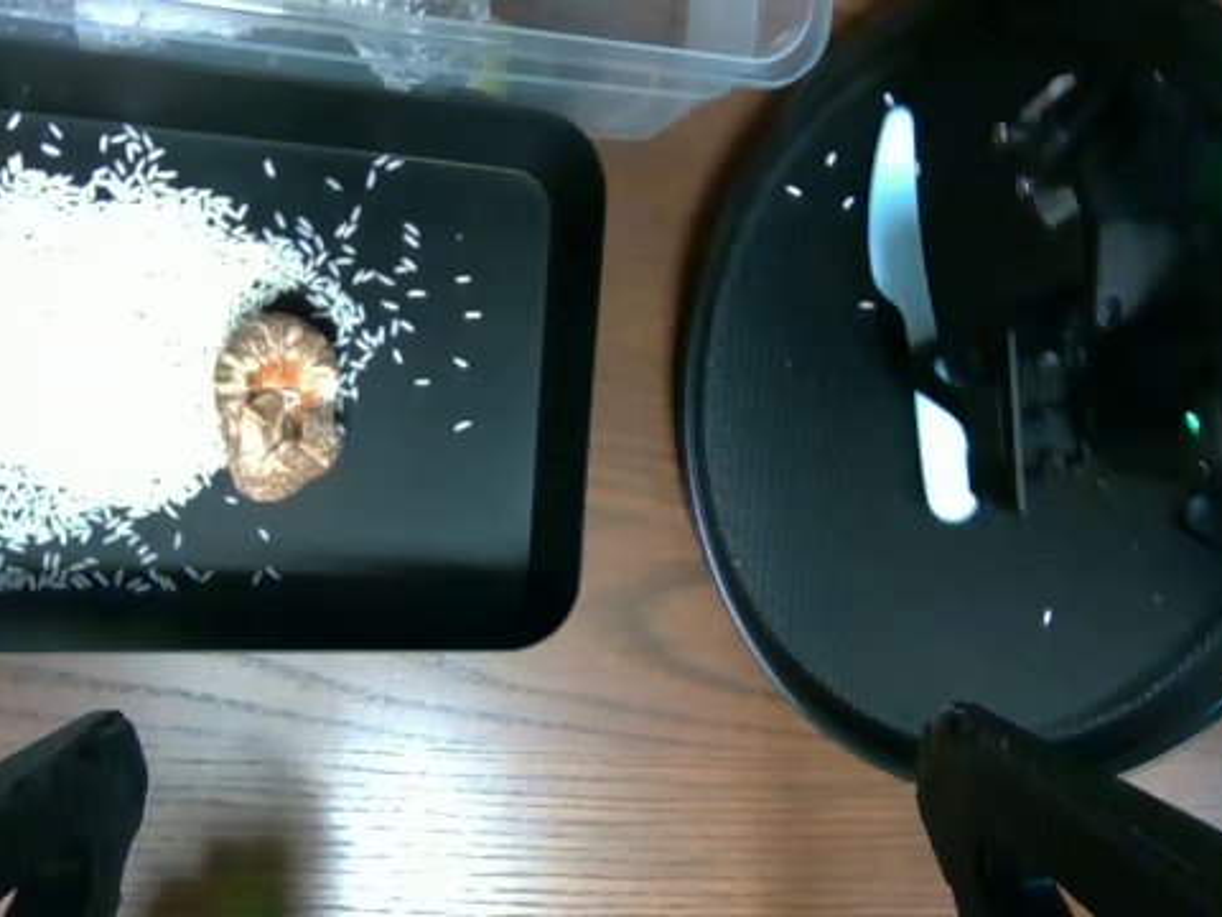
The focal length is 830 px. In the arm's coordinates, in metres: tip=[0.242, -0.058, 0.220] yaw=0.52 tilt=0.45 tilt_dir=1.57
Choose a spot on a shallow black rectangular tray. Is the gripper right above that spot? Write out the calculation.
Shallow black rectangular tray: at (428, 543)
Going straight down, the gripper lands at: (394, 504)
Error right in the picture ~ 0.014 m
Error up in the picture ~ -0.016 m
Picture right, in the arm's axes = (cos(yaw), sin(yaw)) = (cos(0.52), sin(0.52)) = (0.868, 0.497)
Picture up, in the arm's axes = (-sin(yaw), cos(yaw)) = (-0.497, 0.868)
Move = error right * picture right + error up * picture up = 0.014 * (0.868, 0.497) + (-0.016) * (-0.497, 0.868) = (0.020, -0.007) m
Goal = tip + move = (0.242, -0.058) + (0.020, -0.007) = (0.262, -0.065) m
Distance to move = sqrt(0.020**2 + (-0.007)**2) = 0.021 m
Lined up (within 0.02 m)? 0.021 >= 0.02, so no
